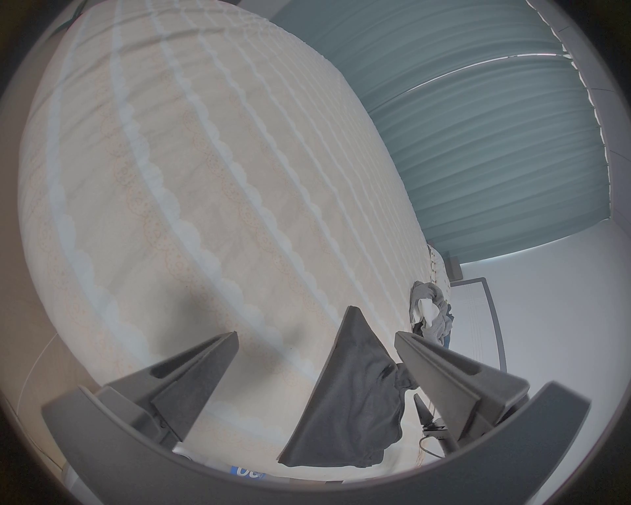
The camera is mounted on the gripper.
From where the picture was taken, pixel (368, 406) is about 0.207 m away.
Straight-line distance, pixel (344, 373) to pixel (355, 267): 0.161 m.
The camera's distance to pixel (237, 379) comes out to 0.110 m.
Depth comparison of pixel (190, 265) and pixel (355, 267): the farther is pixel (355, 267).
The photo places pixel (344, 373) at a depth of 0.187 m.
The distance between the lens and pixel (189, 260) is 0.109 m.
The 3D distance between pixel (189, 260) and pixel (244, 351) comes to 0.084 m.
